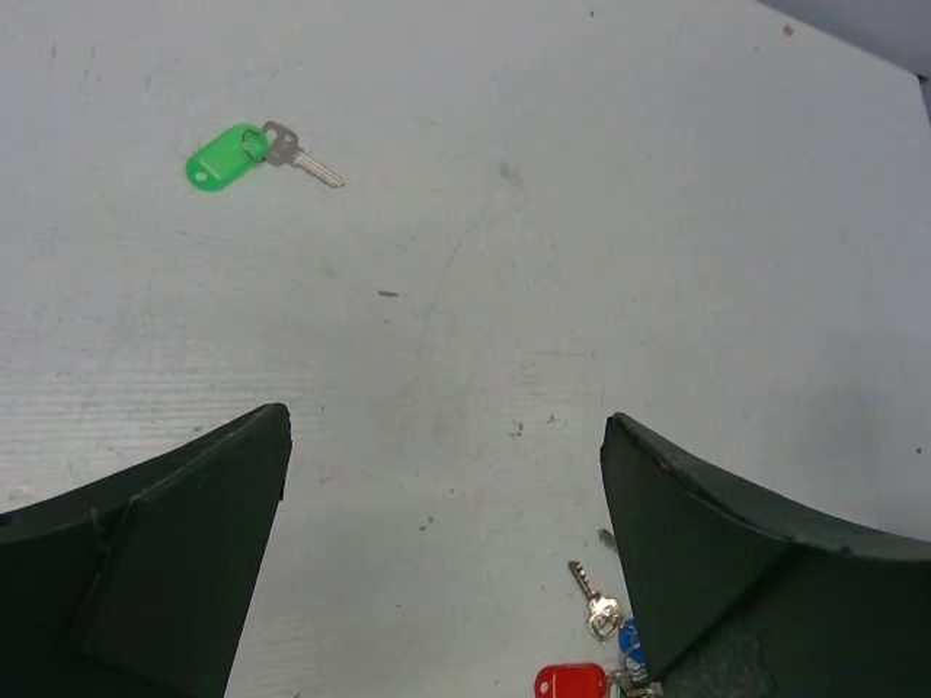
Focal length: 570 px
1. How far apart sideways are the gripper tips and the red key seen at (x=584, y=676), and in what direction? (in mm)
Just about 76 mm to the right.
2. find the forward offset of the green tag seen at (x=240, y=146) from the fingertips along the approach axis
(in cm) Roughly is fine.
Something like 20 cm.
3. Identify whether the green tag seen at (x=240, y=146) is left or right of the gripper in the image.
Looks like left.
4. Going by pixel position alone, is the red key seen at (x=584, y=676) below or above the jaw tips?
The red key seen at (x=584, y=676) appears below the jaw tips in the image.
